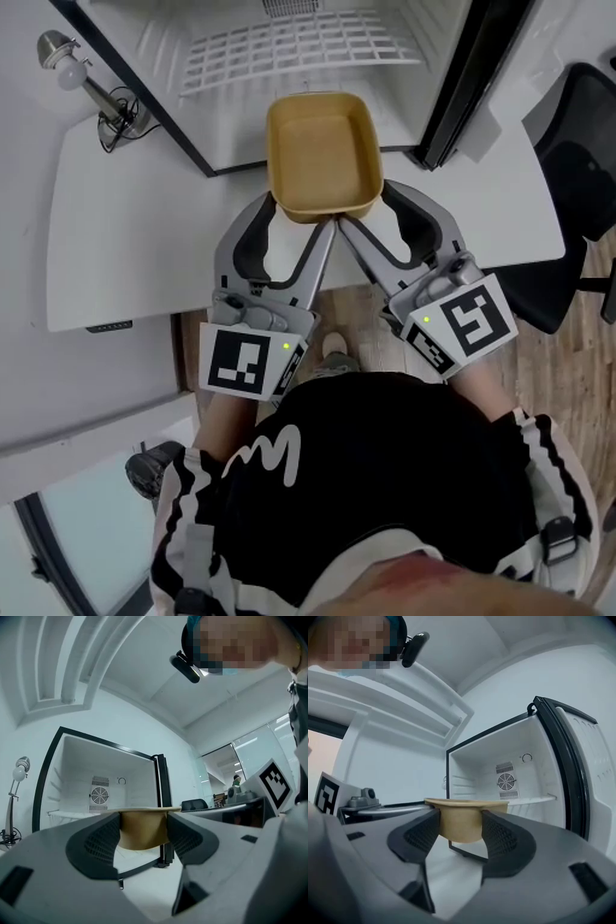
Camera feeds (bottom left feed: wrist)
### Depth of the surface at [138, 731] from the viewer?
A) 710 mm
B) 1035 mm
B

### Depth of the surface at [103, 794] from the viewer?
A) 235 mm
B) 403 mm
B

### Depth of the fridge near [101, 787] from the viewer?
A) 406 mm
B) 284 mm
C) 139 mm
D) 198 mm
A

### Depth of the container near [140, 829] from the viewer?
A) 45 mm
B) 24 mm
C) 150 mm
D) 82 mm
D

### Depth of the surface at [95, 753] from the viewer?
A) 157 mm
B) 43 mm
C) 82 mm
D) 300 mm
D

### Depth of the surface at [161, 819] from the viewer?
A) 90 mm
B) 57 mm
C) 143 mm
A

